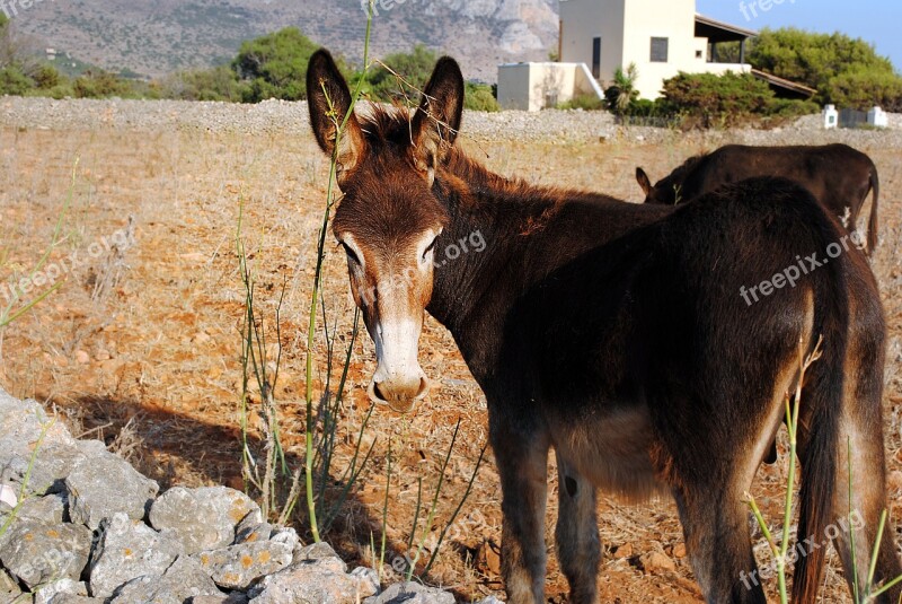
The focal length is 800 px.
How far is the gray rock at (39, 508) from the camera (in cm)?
319.3
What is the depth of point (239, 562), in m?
2.93
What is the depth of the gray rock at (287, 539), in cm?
302.1
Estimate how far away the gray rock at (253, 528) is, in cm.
321.9
